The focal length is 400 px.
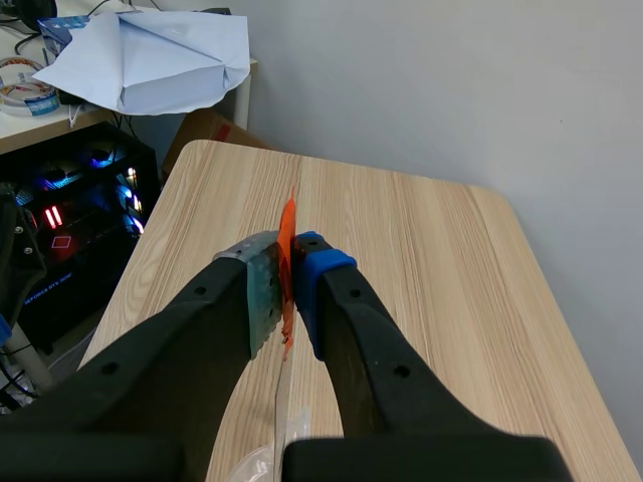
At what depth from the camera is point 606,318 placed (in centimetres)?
74.4

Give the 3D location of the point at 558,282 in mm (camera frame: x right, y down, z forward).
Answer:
(453, 86, 765)

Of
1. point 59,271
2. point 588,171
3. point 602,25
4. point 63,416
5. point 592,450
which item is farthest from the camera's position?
point 59,271

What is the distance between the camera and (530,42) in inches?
23.58

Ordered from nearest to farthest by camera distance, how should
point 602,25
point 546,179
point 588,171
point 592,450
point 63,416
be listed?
point 63,416 → point 592,450 → point 602,25 → point 588,171 → point 546,179

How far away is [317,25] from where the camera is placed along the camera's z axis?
791 millimetres

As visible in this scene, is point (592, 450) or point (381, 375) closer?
point (381, 375)

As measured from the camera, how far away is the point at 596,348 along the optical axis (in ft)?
2.585

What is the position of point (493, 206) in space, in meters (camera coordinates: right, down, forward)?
(0.303, -0.059, 0.715)

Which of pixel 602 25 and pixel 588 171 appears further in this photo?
pixel 588 171

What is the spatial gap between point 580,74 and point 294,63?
559 millimetres

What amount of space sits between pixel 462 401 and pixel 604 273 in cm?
45.4

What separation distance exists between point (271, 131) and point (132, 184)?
42.7 centimetres

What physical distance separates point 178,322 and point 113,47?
796 mm

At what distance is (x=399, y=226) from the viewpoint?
2.064 ft

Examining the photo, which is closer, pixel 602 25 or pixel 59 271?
pixel 602 25

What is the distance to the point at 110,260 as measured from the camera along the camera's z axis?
117.5 cm

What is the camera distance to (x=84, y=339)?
3.771 feet

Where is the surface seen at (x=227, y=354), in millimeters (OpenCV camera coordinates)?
(-24, 27, 93)

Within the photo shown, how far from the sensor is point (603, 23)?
1.771ft

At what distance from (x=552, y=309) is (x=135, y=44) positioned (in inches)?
33.79

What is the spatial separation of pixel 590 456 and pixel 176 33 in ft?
3.057

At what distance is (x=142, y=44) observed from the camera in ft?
2.451
